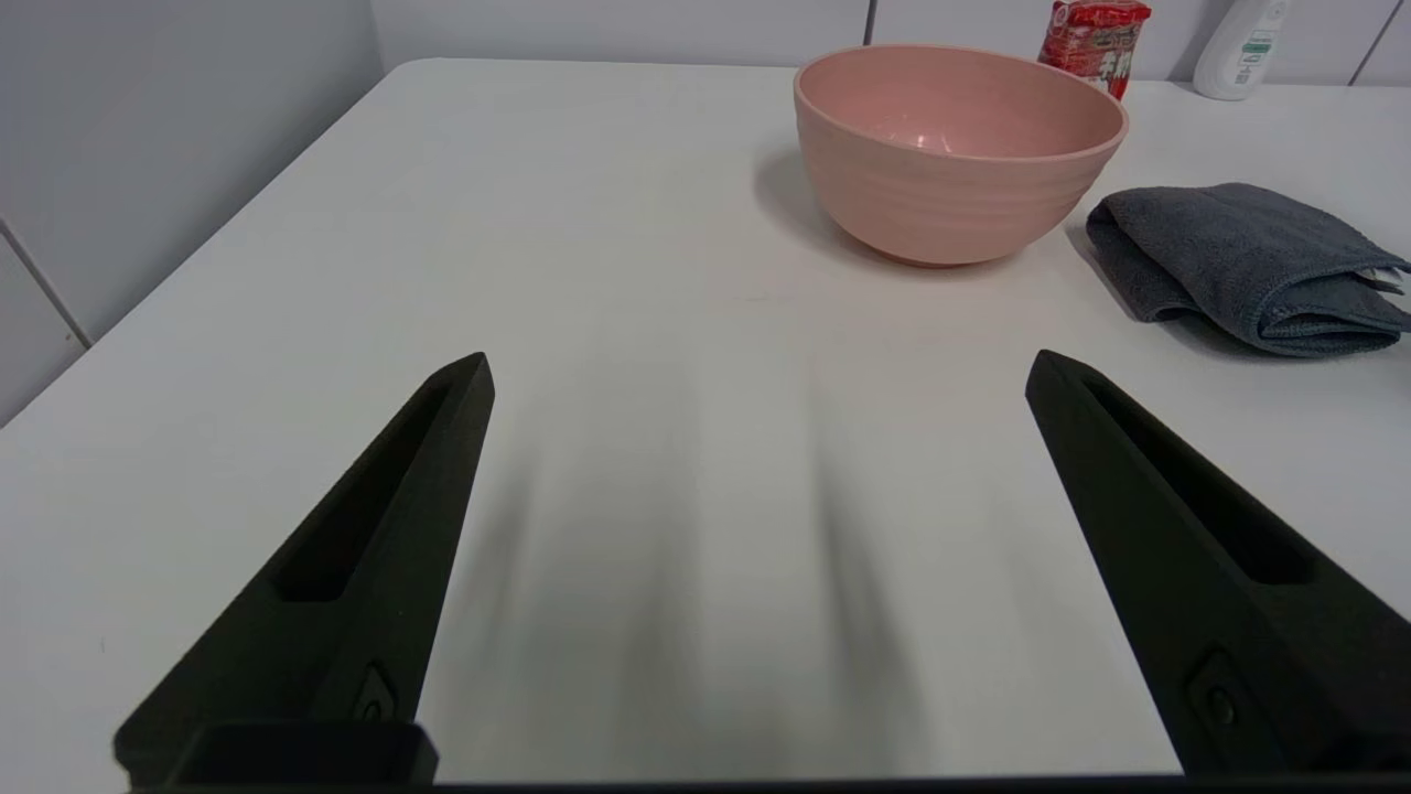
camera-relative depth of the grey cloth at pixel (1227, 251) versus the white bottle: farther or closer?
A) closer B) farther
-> A
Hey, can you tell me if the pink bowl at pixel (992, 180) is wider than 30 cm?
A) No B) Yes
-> A
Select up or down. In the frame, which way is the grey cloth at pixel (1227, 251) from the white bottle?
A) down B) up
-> A
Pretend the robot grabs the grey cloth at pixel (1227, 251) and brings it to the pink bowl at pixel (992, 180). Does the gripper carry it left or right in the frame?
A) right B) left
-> B
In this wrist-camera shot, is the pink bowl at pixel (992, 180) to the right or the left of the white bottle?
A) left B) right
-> A
